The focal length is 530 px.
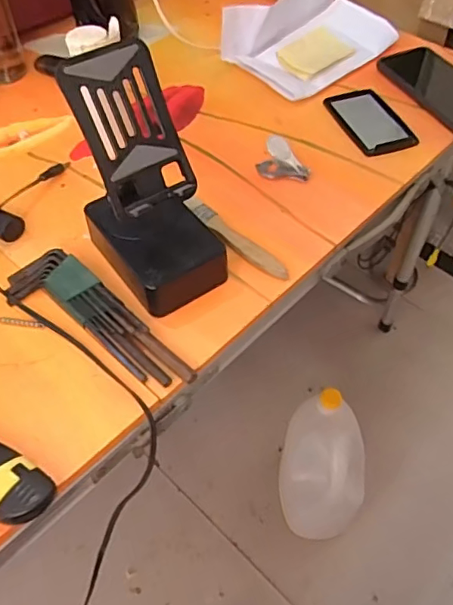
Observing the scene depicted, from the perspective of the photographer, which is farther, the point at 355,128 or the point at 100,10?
the point at 100,10

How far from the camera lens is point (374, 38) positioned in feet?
2.157

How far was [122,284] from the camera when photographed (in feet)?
1.499

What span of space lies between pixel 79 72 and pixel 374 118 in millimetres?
359

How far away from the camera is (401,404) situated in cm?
100.0

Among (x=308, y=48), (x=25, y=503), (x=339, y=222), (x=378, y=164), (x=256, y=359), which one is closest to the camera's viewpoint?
(x=25, y=503)

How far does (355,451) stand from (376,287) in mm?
418

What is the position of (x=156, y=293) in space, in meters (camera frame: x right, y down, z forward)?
(-0.054, -0.007, 0.416)

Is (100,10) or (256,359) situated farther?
(256,359)

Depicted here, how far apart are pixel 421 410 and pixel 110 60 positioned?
33.34 inches

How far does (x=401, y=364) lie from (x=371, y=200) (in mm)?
611

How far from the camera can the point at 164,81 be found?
25.29 inches

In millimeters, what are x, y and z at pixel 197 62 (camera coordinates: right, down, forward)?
(-36, -296, 652)

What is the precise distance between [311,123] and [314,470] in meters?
0.442

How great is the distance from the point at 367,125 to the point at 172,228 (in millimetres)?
278

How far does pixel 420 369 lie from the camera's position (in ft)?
3.362

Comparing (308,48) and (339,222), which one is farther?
(308,48)

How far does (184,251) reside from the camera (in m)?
0.426

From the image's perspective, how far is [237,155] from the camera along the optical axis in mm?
559

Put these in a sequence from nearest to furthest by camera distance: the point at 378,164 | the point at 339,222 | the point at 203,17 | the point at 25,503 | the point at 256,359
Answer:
the point at 25,503, the point at 339,222, the point at 378,164, the point at 203,17, the point at 256,359

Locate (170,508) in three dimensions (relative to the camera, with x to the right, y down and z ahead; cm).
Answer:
(-8.6, 31.8, 82.8)

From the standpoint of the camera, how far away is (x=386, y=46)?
0.652 m

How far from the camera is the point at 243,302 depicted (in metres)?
0.447
